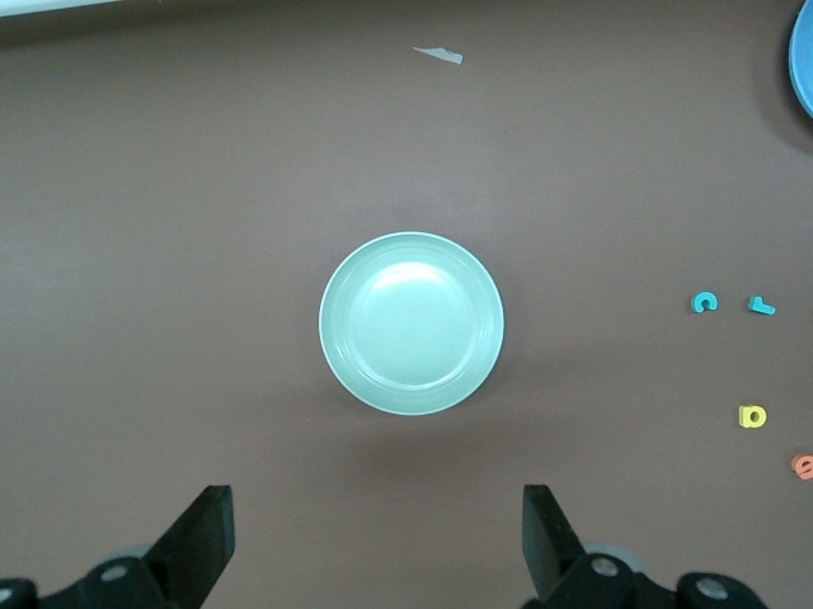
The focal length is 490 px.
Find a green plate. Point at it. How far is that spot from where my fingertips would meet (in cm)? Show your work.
Where the fingertips would meet: at (379, 495), depth ≈ 16.4 cm
Green plate: at (410, 314), depth ≈ 54.3 cm
Forward = object depth - fingertip depth = 54.3 - 16.4 = 37.9 cm
Right of the fingertips ≈ 1.1 cm
Down from the fingertips ≈ -5.8 cm
Straight-line distance = sqrt(forward^2 + right^2 + down^2) = sqrt(37.9^2 + 1.1^2 + (-5.8)^2) = 38.4 cm
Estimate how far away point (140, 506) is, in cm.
57.8
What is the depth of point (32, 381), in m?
0.57
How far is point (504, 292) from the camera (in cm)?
54.7
